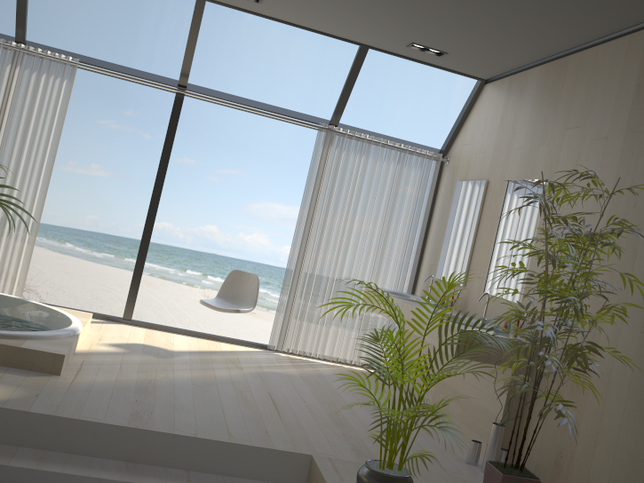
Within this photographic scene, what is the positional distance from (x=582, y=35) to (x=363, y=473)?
3098 mm

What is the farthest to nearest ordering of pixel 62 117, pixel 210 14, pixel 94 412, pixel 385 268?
pixel 210 14 > pixel 385 268 > pixel 62 117 > pixel 94 412

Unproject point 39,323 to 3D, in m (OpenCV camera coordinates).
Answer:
(-2.09, 0.61, 6.02)

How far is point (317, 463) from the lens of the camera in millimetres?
4082

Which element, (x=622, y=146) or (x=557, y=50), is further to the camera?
(x=557, y=50)

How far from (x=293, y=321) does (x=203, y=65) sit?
1111 cm

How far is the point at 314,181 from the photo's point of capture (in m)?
7.05

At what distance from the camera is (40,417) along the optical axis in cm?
395

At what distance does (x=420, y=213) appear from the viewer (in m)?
7.22

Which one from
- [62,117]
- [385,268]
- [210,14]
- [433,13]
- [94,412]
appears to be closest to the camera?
[94,412]

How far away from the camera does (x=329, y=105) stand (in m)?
17.3

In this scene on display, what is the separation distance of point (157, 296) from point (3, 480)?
1359 cm

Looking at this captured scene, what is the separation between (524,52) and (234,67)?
12.2 m

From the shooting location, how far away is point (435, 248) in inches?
279

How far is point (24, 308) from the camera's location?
6082 mm

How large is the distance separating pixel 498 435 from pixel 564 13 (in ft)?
8.28

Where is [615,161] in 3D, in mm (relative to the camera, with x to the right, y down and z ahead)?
(1684, -461, 4409)

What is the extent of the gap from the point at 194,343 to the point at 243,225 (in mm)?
10645

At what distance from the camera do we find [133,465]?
13.1 feet

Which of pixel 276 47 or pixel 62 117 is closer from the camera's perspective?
pixel 62 117

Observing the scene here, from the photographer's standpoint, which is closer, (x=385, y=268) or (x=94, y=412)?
(x=94, y=412)

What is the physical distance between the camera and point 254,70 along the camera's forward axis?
56.3ft

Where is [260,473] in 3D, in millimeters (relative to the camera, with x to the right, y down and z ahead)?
(-315, 1207, 4165)
